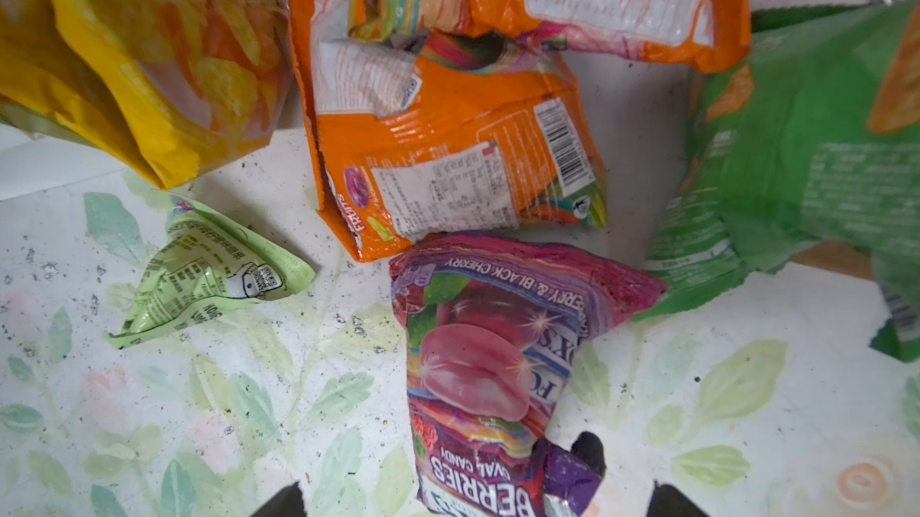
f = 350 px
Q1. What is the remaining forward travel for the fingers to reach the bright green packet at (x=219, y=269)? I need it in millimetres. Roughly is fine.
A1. 103 millimetres

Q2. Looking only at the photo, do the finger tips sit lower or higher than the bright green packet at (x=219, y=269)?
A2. lower

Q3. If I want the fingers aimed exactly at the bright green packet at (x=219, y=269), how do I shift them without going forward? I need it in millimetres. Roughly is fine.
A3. left by 125 millimetres, up by 24 millimetres

